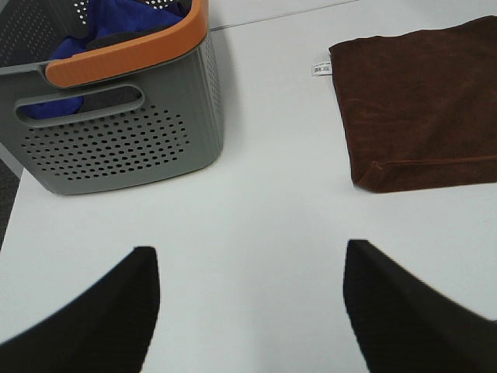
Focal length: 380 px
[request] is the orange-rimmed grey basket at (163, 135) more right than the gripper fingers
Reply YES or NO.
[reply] NO.
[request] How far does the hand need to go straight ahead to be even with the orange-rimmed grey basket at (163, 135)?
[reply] 0.31 m more.
